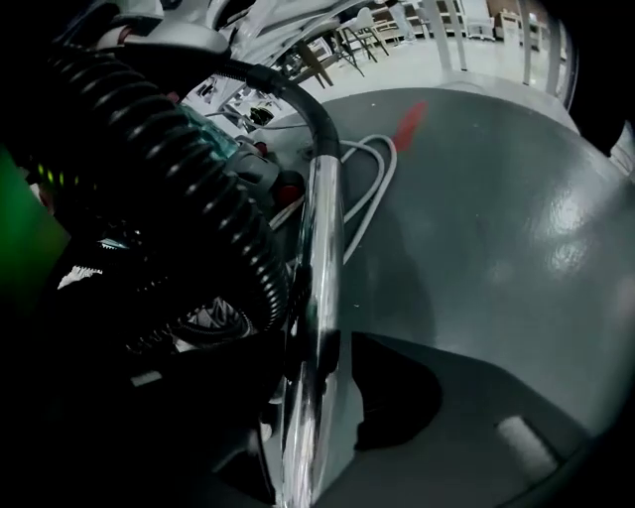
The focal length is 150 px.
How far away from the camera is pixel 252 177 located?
173mm

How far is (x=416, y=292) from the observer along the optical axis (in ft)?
0.411

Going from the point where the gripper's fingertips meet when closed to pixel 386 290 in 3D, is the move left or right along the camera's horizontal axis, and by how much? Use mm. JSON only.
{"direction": "right", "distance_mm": 75}

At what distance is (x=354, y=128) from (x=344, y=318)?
324mm

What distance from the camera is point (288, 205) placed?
216mm

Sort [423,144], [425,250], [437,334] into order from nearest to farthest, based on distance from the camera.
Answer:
[437,334], [425,250], [423,144]

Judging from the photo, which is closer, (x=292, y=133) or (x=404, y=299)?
(x=404, y=299)

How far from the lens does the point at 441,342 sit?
0.331 ft

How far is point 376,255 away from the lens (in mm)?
154

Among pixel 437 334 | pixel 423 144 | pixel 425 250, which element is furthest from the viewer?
pixel 423 144

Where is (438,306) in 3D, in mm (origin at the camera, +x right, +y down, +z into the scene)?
(109, 46, 112)

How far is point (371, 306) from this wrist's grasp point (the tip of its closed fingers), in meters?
0.070

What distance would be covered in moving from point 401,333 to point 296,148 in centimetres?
39.3

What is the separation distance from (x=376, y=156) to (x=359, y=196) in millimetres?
74

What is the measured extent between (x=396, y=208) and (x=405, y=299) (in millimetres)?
100

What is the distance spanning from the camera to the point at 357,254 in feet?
0.541

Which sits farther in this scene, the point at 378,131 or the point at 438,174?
the point at 378,131

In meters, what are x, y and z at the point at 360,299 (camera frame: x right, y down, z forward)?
(0.044, 0.045, 0.149)

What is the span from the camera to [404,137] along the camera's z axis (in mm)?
176

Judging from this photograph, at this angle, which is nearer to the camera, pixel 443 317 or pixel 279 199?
pixel 443 317

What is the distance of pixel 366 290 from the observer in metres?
0.149

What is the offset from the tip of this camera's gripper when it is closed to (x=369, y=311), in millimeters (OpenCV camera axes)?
(58, 3, 35)

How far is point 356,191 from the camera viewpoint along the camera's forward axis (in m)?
0.190

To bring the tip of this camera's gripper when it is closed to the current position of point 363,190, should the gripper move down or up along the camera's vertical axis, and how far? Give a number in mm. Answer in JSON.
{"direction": "up", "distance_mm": 141}

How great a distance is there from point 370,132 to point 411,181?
0.451 feet

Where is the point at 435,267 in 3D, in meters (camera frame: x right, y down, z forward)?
(0.112, 0.011, 0.123)

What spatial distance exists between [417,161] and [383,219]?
0.101 metres
